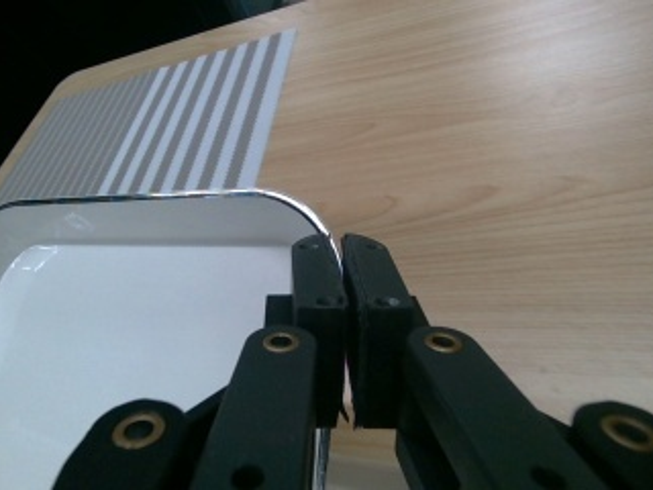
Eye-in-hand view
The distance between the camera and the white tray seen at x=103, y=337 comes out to 15.7 cm.
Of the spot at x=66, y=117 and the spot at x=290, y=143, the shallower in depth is the spot at x=290, y=143.
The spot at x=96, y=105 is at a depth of 44.2 cm.
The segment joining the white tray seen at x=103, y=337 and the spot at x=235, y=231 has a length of 6.4 cm.
